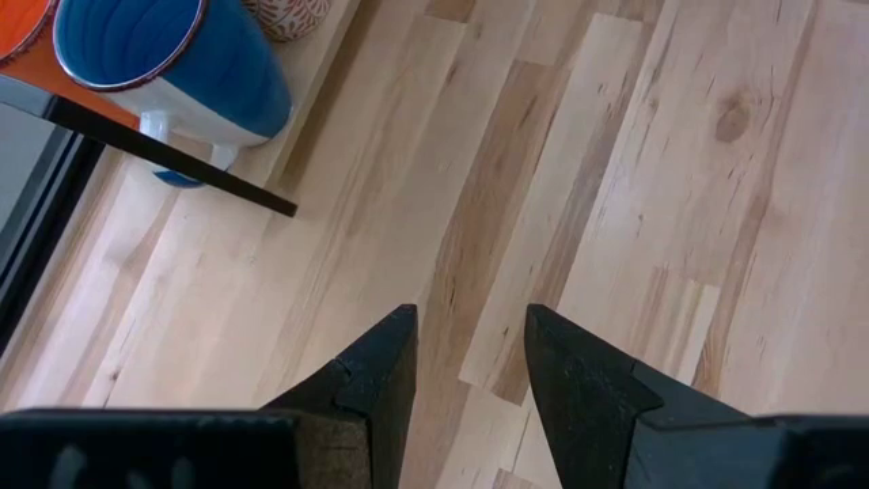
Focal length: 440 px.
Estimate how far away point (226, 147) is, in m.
0.271
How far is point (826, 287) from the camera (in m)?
0.257
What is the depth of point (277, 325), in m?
0.322
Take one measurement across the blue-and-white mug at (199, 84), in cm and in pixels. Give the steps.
True span ≈ 10.8 cm
Endpoints: (82, 84), (285, 84)
Span in pixels = 285 - 82 = 203 px
